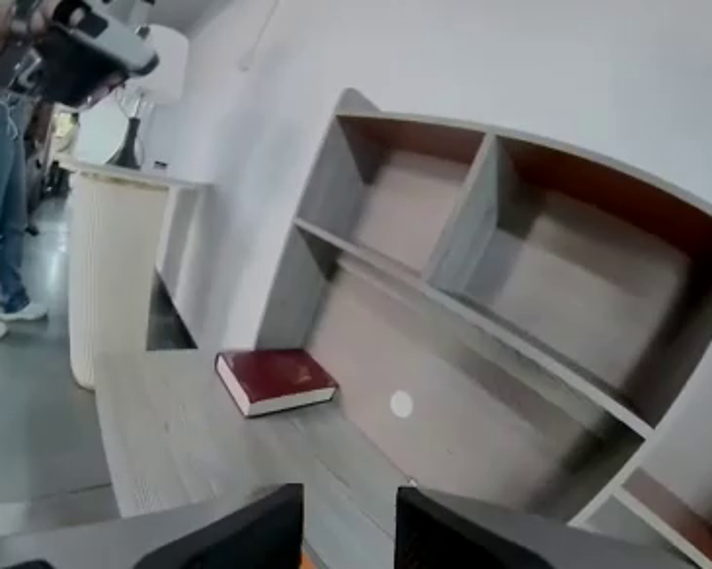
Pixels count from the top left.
Q: Depth difference? the surface at (180, 326) vs. the surface at (139, 252). I need it in cm. Leave out the unit.
A: 59
Q: Straight-line distance, the surface at (244, 310) to the surface at (164, 127), in cm? Leave out the unit.
A: 251
Q: Checking: how far is the surface at (244, 310) from my camera right now, in cm? Leave out the unit.
A: 93
Q: Quick check: how far is the surface at (139, 252) from the surface at (369, 76), in cm? Leave out the unit.
A: 82
Q: How long would a straight line from the surface at (180, 326) to the surface at (172, 189) be, in cm? Leave out the unit.
A: 92
Q: the camera and the surface at (369, 76) less than 38 centimeters apart? Answer yes or no.
A: no
Q: between the surface at (192, 267) and the surface at (164, 127) which is further from camera
A: surface at (164, 127)
